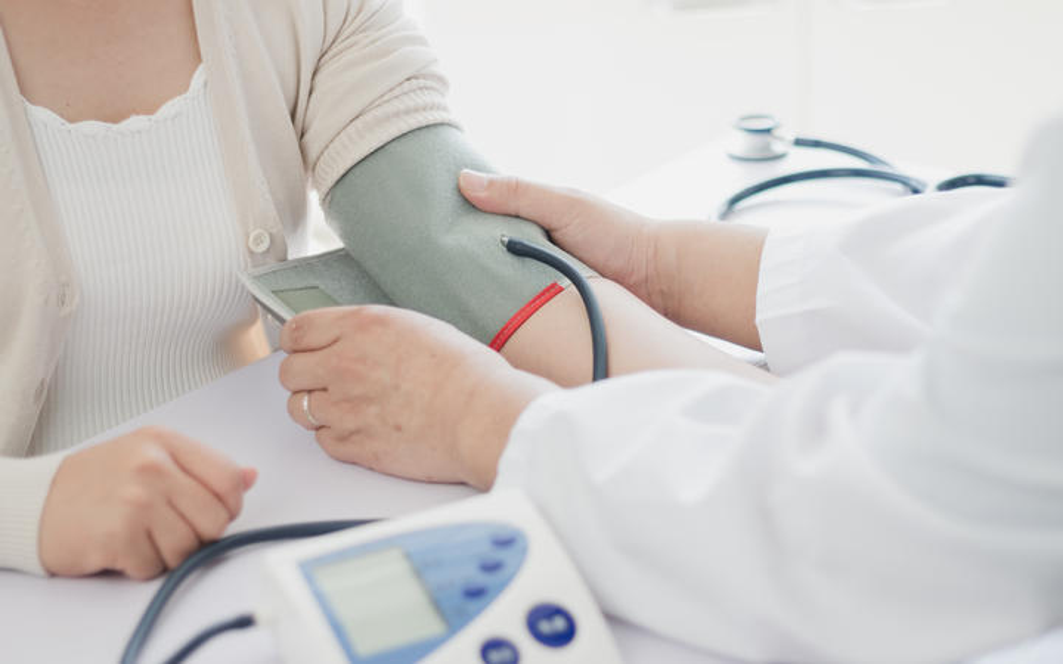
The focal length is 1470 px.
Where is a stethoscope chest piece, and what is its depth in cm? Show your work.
Position in the image: (758, 139)
Opposite edges: (731, 137), (790, 140)
Size in pixels = √((790 - 731)² + (140 - 137)²) = 59 px
Actual size ≈ 4.7 cm
Distance from the camera = focal length · actual size / size in pixels = 1470 · 4.7 / 59 = 117.1 cm
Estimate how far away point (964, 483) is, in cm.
57.5
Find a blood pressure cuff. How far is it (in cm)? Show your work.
Position in the image: (434, 238)
Opposite edges: (349, 170), (529, 315)
Size in pixels = √((529 - 349)² + (315 - 170)²) = 231 px
Actual size ≈ 13.7 cm
Distance from the camera = focal length · actual size / size in pixels = 1470 · 13.7 / 231 = 87.2 cm
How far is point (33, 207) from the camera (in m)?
0.840
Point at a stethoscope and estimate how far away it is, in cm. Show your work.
Position in the image: (780, 143)
Opposite edges: (730, 149), (1010, 185)
Size in pixels = √((1010 - 730)² + (185 - 149)²) = 282 px
Actual size ≈ 22.3 cm
Distance from the camera = focal length · actual size / size in pixels = 1470 · 22.3 / 282 = 116.2 cm
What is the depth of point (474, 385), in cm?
74.1
